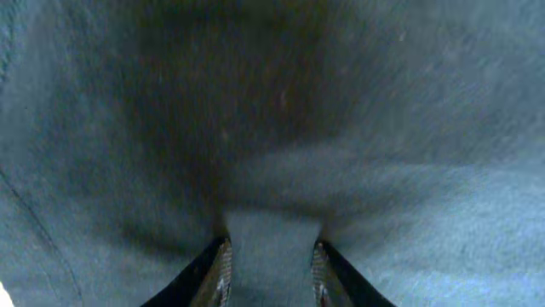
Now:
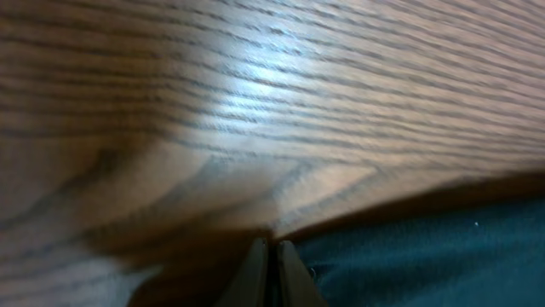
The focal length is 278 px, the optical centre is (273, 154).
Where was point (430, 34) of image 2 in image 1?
out of view
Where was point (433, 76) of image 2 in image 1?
out of view
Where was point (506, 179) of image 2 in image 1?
out of view
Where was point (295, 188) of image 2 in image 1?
out of view
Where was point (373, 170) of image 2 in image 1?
out of view
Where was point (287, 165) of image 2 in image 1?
out of view
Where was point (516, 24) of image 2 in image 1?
out of view
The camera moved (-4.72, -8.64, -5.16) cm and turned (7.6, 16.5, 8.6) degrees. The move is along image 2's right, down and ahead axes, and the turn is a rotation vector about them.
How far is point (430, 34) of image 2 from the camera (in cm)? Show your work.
Match in image 1: out of view, so can't triangulate
Depth by eye ≈ 10.1 cm
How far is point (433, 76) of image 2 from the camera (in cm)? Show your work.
Match in image 1: out of view, so can't triangulate
Depth by eye ≈ 10.6 cm
